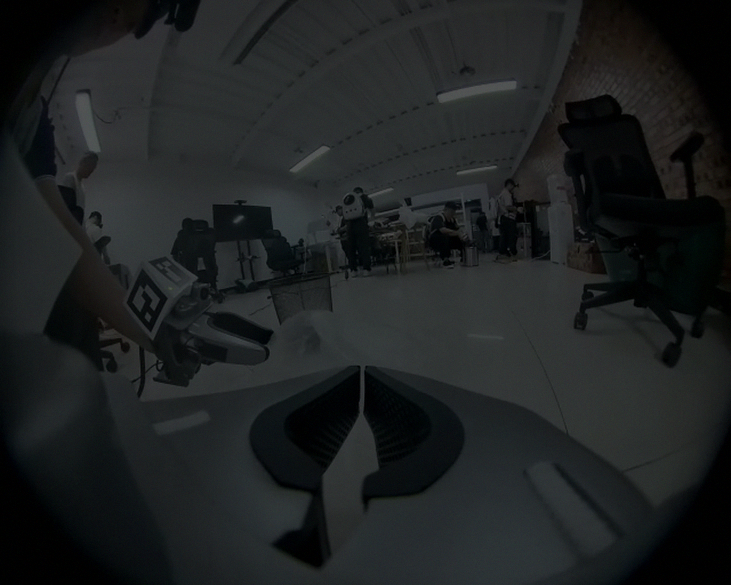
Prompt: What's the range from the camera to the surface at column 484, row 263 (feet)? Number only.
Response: 8.4

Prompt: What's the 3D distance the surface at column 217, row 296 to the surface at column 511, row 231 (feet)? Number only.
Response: 17.1

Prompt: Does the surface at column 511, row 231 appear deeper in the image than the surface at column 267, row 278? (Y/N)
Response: N

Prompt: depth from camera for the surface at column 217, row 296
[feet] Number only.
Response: 6.8

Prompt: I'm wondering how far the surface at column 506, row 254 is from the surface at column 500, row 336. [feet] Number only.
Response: 11.8

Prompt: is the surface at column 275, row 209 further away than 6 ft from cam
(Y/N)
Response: Y

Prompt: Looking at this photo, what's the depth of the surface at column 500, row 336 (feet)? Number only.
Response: 1.6

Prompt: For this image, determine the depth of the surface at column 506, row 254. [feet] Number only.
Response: 9.8

